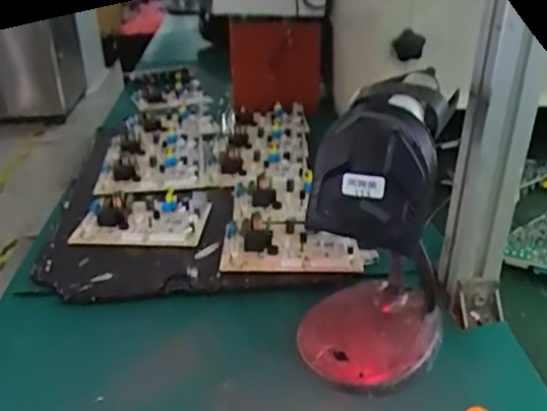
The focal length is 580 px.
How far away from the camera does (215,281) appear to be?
55.0 centimetres

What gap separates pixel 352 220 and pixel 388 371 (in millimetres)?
146

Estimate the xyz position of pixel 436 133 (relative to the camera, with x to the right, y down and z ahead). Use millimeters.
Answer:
(116, -51, 414)

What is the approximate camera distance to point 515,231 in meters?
0.630

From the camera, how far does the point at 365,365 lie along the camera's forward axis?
444 mm

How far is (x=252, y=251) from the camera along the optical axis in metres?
0.588

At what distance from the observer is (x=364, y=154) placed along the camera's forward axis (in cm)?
34.5

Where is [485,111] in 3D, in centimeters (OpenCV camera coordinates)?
(16.3, -7.2, 44.6)

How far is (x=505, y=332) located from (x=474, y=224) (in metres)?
0.097

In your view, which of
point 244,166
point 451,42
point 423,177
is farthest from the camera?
point 244,166

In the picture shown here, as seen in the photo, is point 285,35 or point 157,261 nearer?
point 157,261

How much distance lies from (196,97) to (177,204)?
1.631 feet

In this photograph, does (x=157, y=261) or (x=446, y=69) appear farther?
(x=446, y=69)

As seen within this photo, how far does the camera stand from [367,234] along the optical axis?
356 millimetres

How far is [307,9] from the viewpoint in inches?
37.99

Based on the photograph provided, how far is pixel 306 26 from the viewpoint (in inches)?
38.18

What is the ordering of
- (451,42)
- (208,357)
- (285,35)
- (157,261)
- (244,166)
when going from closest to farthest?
1. (208,357)
2. (157,261)
3. (451,42)
4. (244,166)
5. (285,35)

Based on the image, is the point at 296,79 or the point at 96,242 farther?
the point at 296,79

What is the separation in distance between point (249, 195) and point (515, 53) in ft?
1.186

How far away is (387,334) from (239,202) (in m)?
0.286

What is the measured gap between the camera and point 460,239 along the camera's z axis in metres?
0.498

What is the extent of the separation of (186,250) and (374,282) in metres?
0.197

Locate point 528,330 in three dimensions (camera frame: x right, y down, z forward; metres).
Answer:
(0.221, 0.108, 0.504)
